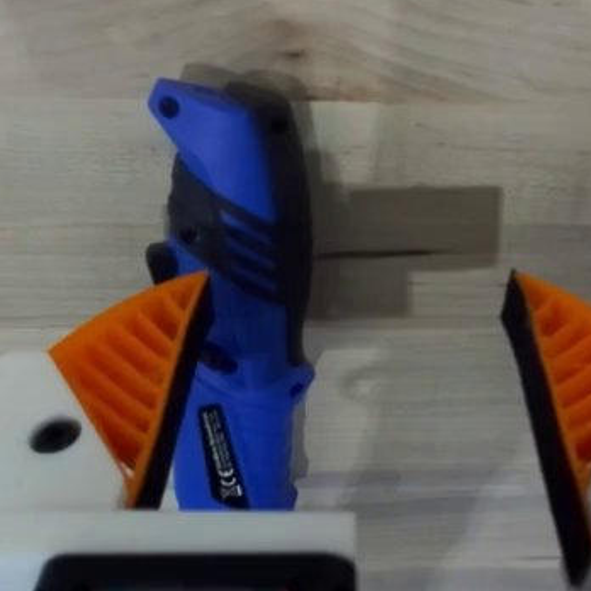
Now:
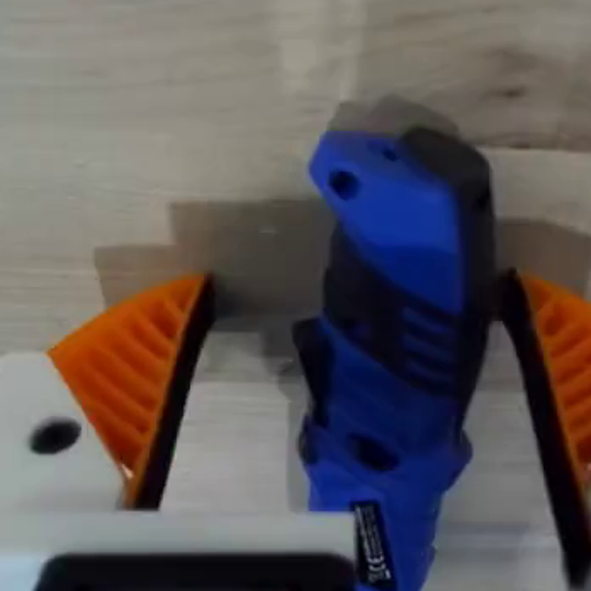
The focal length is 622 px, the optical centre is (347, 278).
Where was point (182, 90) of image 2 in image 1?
[42, 62]
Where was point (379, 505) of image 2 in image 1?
[222, 410]
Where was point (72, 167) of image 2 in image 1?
out of view
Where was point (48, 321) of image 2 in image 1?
out of view
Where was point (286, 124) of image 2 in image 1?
[125, 86]
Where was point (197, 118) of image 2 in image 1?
[56, 83]
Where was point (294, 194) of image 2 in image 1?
[140, 146]
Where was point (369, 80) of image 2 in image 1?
[184, 48]
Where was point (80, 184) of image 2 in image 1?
out of view
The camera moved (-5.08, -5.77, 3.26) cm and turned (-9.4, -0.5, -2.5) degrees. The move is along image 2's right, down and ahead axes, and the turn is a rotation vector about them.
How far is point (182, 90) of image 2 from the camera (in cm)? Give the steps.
Match in image 1: (42, 62)
Lens distortion: small
With the camera's turn undone = (42, 62) rotated by (9.4, 0.5, 2.5) degrees = (38, -74)
Parallax in y = -74 - 90 = -164 px
Pixels from centre = -74 - 278 = -352 px
Depth = (focal length * move down - pixels from centre * move ahead) / parallax = (622 * (-5.77) - (-352) * 3.26) / (-164) = (-3588.94 - (-1147.52)) / (-164) = -2441.42 / (-164) = 14.9 cm
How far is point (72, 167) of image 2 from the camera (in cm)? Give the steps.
Match in image 1: out of view, so can't triangulate
Estimated depth ≈ 15.9 cm
